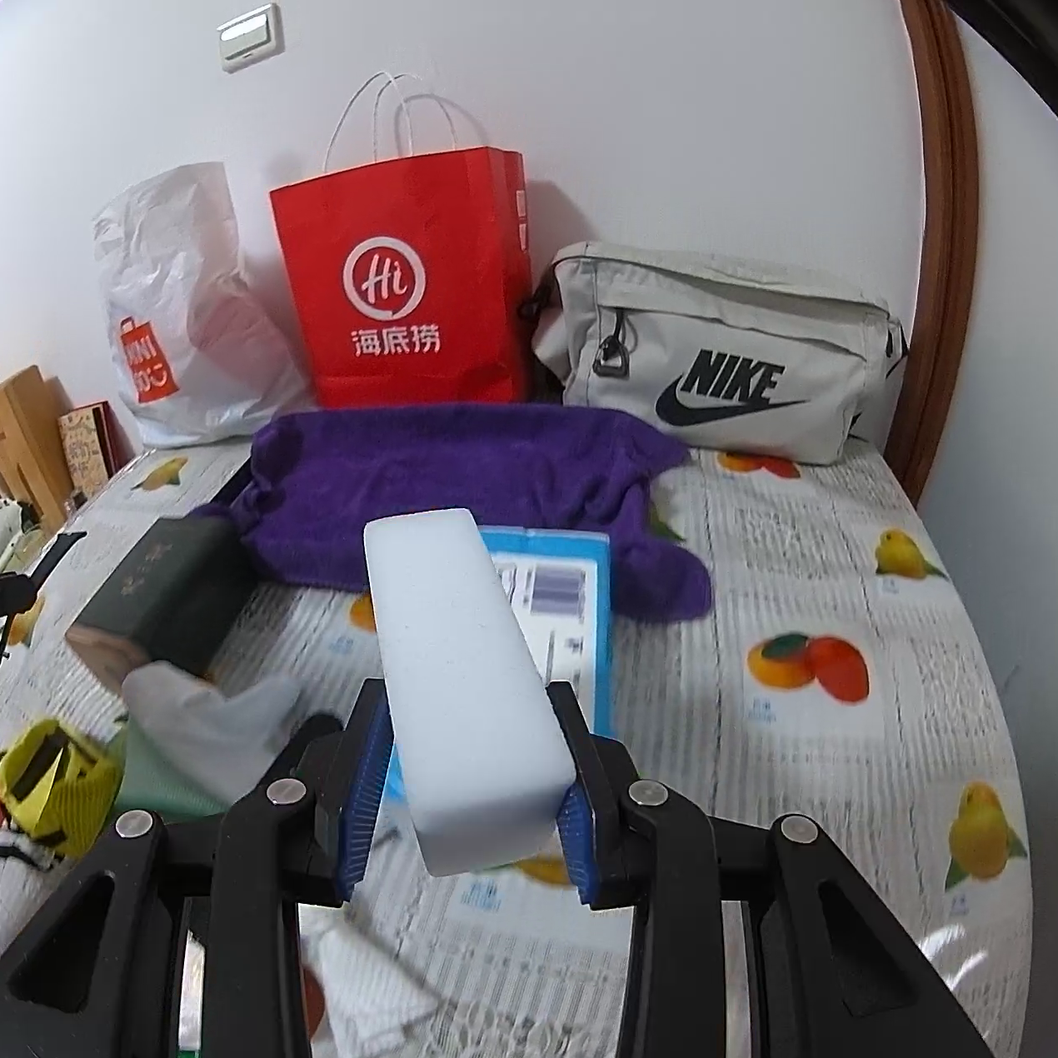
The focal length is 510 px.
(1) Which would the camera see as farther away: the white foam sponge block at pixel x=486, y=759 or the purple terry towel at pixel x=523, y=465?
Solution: purple terry towel
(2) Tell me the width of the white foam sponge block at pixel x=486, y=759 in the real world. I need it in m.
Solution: 0.030
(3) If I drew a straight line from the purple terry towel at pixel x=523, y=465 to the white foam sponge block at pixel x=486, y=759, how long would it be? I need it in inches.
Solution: 14.3
